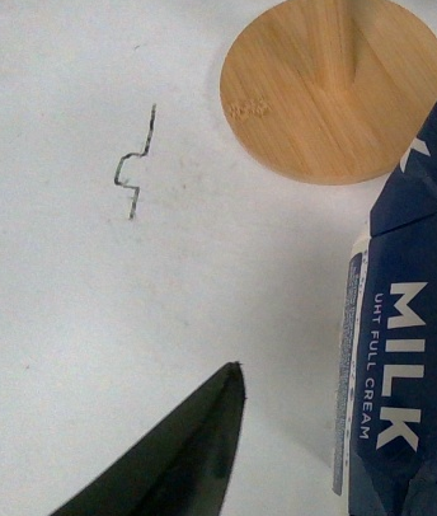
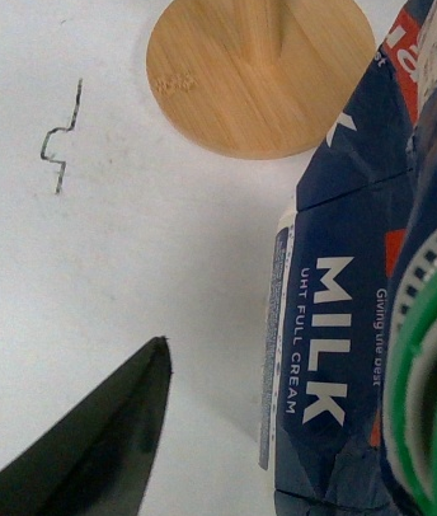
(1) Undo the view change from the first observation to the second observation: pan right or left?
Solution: Left
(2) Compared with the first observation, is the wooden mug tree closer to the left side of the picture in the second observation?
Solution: Yes
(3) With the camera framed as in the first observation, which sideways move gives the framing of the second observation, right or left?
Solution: Right
